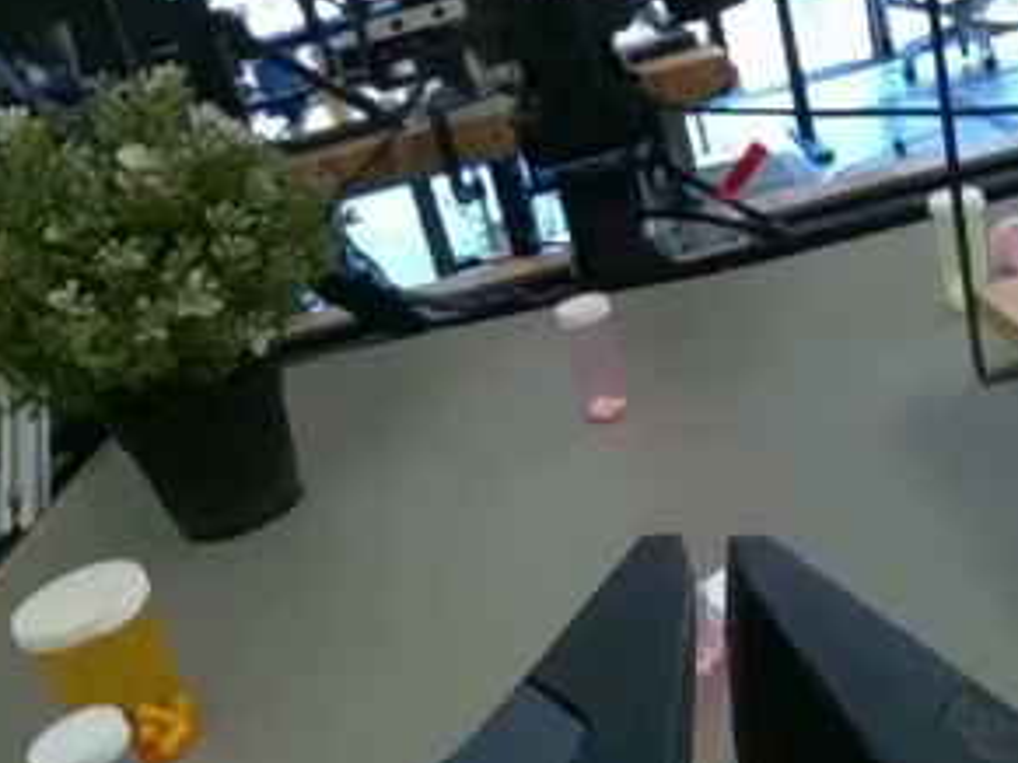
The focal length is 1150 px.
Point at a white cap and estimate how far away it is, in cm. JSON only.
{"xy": [92, 600], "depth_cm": 44.1}
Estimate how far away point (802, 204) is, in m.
0.88
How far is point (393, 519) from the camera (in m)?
0.62
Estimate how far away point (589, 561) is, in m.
0.55
